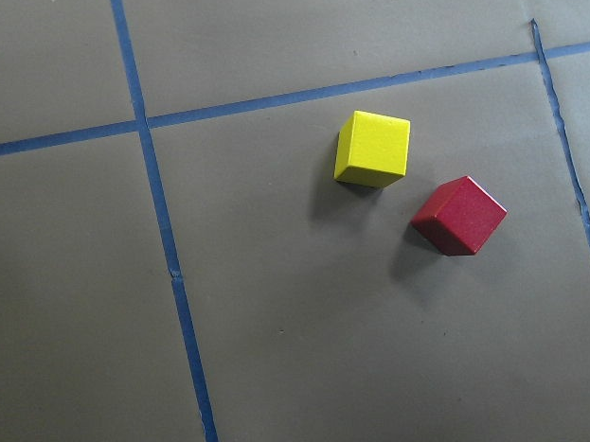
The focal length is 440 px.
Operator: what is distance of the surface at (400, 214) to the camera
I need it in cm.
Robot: It's 41 centimeters away.
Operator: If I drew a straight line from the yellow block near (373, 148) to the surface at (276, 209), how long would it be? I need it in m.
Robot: They're about 0.10 meters apart.
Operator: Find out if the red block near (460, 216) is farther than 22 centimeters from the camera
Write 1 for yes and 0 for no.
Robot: 1
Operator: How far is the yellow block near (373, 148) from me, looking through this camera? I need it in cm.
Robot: Around 36 centimeters.
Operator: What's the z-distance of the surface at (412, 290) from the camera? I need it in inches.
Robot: Close to 16 inches.
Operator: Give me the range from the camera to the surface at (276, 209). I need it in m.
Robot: Approximately 0.39 meters.
